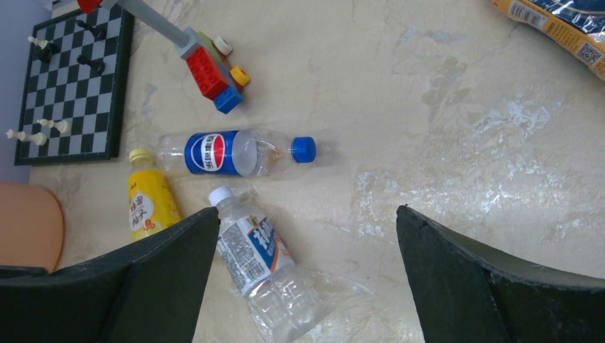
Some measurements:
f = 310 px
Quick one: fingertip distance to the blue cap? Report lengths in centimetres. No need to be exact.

Approx. 21 cm

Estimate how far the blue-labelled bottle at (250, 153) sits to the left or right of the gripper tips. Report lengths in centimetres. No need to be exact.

Left 6 cm

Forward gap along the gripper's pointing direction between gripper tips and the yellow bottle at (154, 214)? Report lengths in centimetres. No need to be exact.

Approx. 17 cm

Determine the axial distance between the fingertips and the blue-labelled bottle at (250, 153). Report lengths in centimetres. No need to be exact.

Approx. 18 cm

